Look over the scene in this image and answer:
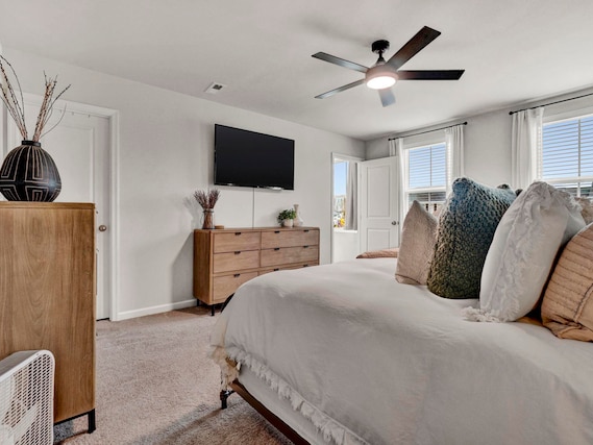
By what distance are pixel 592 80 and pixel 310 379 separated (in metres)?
4.29

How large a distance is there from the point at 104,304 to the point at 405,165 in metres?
4.73

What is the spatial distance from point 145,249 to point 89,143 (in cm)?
122

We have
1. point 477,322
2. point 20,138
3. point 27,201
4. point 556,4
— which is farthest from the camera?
point 20,138

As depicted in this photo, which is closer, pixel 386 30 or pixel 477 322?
pixel 477 322

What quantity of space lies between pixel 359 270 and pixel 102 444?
152cm

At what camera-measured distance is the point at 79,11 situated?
2.20 metres

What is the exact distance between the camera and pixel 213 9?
216 centimetres

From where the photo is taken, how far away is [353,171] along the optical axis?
647cm

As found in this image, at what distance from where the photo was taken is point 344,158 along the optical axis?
5.50 m

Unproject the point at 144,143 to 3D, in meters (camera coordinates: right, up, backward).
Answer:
(-1.67, 0.87, -3.38)

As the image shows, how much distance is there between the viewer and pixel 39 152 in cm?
159

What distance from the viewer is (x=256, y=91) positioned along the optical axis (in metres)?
3.55

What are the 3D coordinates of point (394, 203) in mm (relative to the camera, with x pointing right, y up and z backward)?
(1654, 318, -5149)

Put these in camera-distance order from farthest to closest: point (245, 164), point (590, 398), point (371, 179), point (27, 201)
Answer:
1. point (371, 179)
2. point (245, 164)
3. point (27, 201)
4. point (590, 398)

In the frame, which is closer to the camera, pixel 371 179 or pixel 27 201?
pixel 27 201

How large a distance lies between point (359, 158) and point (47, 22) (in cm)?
458

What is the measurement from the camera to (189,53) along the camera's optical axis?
9.02ft

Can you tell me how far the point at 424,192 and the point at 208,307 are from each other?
147 inches

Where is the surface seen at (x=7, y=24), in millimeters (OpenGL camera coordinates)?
(-2190, 1504, -2343)

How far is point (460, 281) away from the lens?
1.13 m

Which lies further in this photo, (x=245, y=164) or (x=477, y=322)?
(x=245, y=164)

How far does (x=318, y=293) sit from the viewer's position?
1.27 metres
